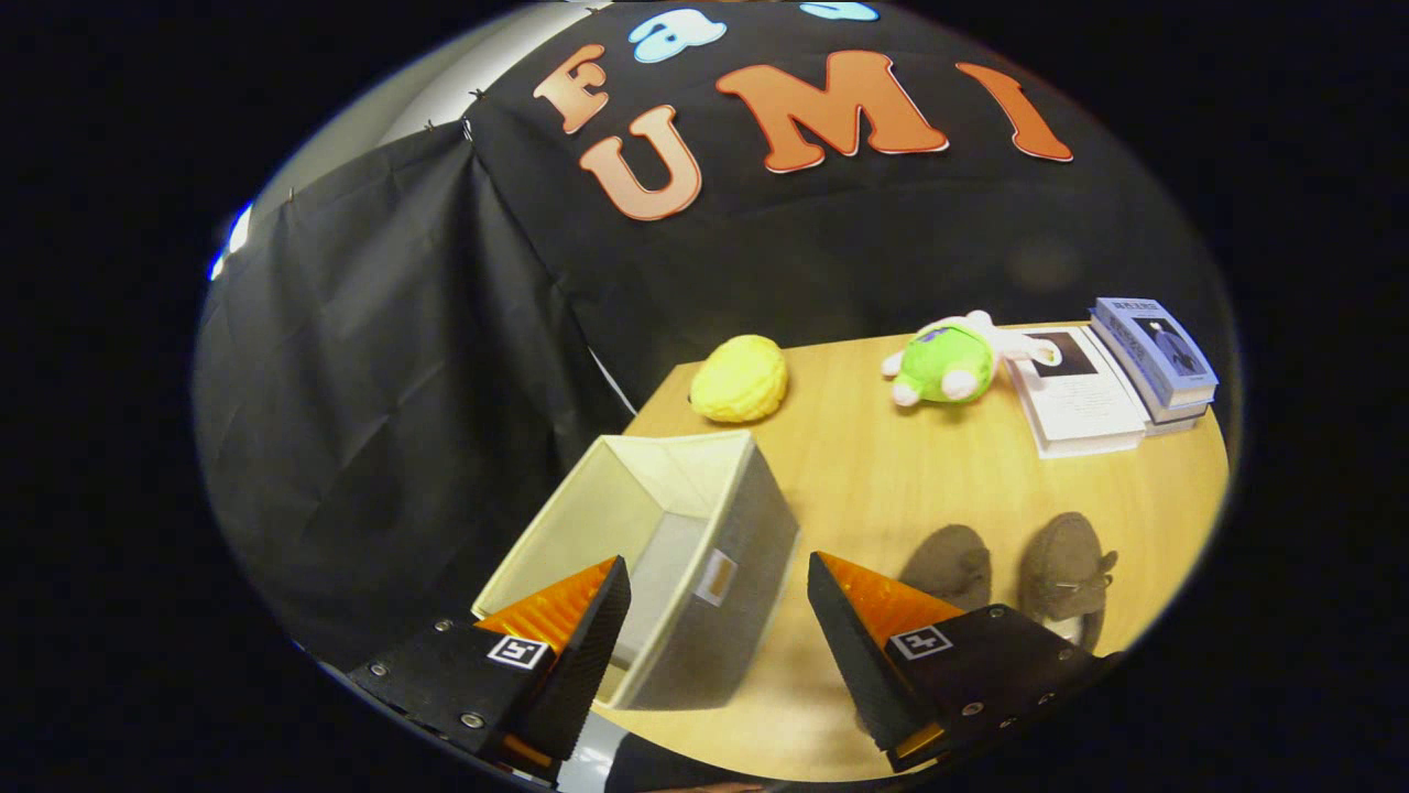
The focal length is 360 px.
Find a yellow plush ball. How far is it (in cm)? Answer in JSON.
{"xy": [741, 380], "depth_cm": 51.6}
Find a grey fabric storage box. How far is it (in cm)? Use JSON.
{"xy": [725, 573], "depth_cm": 22.1}
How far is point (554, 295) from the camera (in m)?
0.90
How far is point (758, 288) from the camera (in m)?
0.73
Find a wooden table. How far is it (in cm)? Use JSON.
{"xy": [881, 464], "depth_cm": 39.7}
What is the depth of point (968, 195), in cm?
39.0
